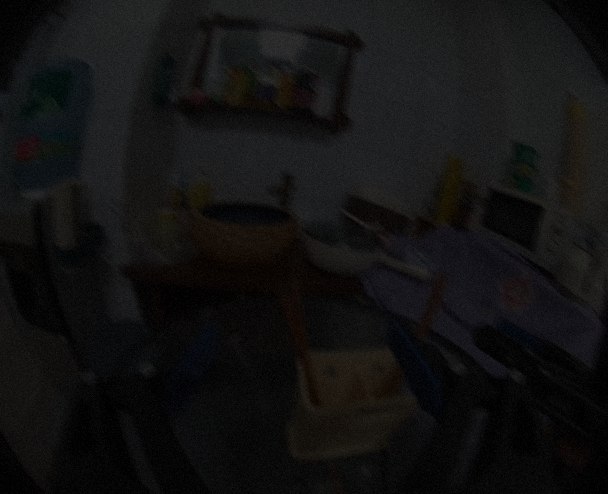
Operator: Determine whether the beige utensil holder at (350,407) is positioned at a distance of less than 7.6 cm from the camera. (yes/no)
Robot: No.
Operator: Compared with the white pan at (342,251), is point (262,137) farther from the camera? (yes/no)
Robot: Yes.
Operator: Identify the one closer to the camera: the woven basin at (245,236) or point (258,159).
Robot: woven basin at (245,236)
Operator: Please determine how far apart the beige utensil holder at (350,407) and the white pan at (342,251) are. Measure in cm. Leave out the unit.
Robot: 55.2
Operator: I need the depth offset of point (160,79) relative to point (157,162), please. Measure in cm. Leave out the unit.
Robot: -23.7
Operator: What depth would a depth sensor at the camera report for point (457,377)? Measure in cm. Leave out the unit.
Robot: 6.2
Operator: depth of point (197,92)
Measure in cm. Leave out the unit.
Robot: 70.1
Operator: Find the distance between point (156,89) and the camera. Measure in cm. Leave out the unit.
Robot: 51.5
